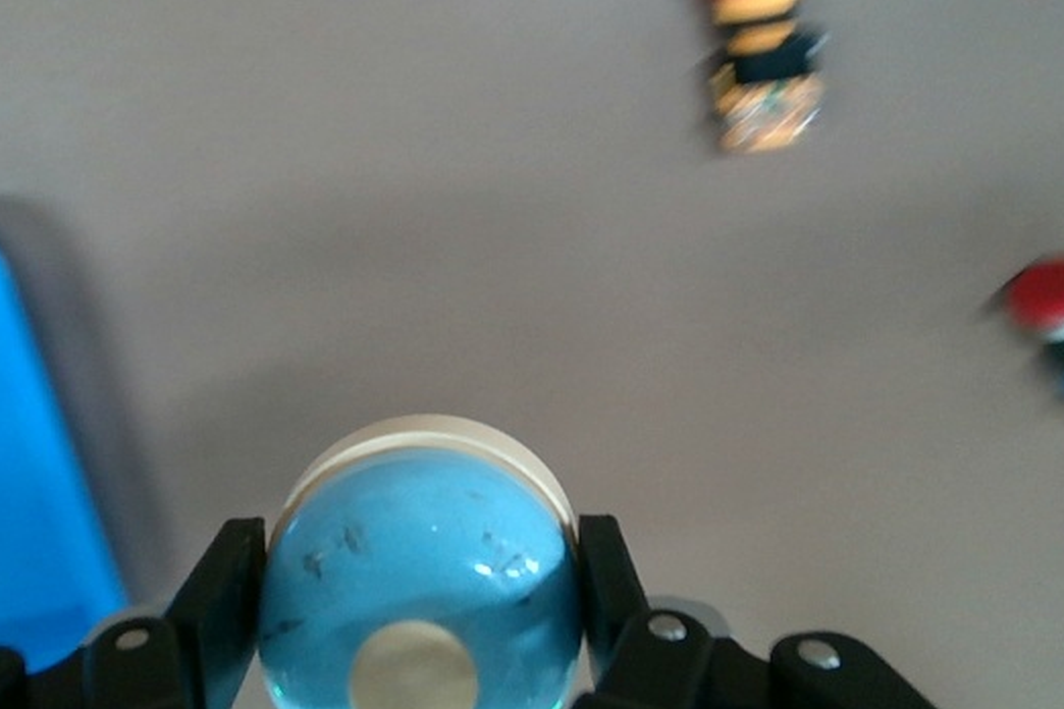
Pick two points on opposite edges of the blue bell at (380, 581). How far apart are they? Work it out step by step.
Actual span ≈ 5.4 cm
Edge pixels: (263, 581), (579, 581)
Apparent span = 579 − 263 = 316 px
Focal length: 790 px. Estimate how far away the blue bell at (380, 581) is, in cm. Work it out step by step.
Depth = focal length × actual span / apparent span = 790 × 5.4 / 316 = 13.5 cm
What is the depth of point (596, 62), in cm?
33.8
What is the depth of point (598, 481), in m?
0.386
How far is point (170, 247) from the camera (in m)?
0.358
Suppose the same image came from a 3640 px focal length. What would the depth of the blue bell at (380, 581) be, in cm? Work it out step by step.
Depth = focal length × actual span / apparent span = 3640 × 5.4 / 316 = 62.2 cm
